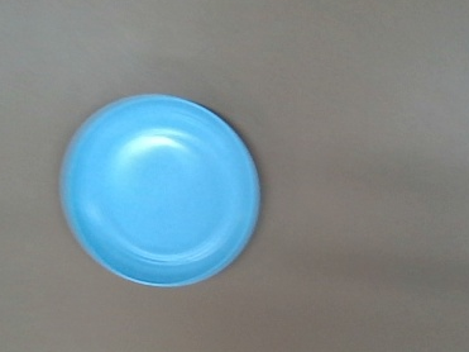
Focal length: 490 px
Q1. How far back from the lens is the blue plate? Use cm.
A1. 52.6

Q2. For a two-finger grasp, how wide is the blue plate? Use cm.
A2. 20.3

